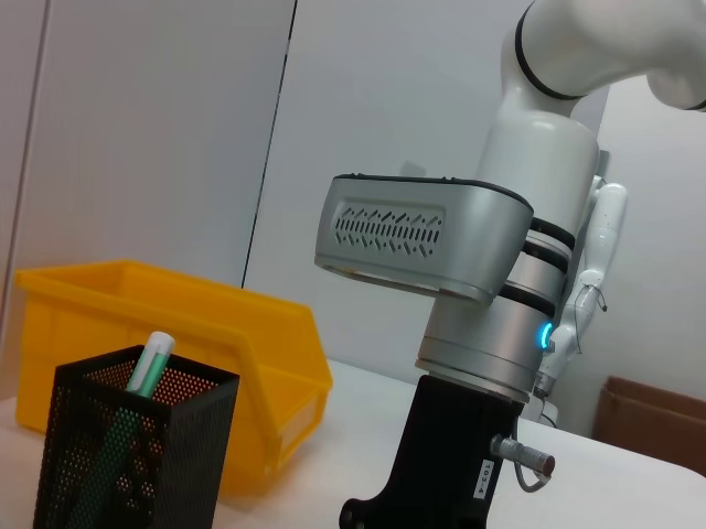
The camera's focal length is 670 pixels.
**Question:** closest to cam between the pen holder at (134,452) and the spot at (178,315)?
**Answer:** The pen holder at (134,452).

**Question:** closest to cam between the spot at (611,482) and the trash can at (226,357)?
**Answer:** The trash can at (226,357).

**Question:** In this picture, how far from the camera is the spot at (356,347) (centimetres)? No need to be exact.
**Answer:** 89cm.

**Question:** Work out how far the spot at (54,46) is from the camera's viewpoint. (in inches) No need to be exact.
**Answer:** 21in.

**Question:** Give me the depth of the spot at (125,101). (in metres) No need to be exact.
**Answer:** 0.62m.

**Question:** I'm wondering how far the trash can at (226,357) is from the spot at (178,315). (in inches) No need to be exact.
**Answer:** 2in.

